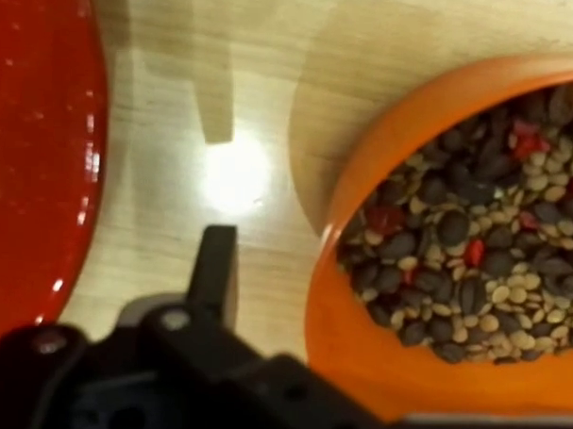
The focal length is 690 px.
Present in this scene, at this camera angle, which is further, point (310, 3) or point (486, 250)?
point (486, 250)

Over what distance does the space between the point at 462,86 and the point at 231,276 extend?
7.6cm

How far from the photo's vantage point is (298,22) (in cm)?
17.5

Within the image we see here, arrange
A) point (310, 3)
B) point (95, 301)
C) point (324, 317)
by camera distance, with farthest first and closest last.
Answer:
point (95, 301) → point (324, 317) → point (310, 3)

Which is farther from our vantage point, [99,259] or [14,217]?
[99,259]

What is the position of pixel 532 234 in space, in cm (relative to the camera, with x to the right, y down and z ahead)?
(6.9, 0.5, 19.4)

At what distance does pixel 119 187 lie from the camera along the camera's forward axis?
0.649 feet

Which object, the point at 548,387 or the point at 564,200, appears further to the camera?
the point at 548,387

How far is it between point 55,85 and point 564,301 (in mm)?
152

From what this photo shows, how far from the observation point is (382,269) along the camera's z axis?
20.0 centimetres

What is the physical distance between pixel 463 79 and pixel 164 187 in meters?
0.088

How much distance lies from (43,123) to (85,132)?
1.0 centimetres

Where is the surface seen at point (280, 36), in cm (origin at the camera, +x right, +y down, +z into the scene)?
(-0.1, -4.6, 17.6)

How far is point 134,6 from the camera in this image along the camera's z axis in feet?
0.559

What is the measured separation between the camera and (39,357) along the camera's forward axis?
103 millimetres

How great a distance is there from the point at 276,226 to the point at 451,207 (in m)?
0.052

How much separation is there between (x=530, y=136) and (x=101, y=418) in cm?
12.6

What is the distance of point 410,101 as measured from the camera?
0.597 feet

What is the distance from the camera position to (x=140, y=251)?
21.0 cm

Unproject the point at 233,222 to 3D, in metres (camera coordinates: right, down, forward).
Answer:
(-0.016, 0.002, 0.206)

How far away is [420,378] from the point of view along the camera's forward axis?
0.211m

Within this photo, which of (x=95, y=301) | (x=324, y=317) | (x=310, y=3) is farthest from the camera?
(x=95, y=301)

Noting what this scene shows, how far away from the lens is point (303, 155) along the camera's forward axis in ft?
0.639
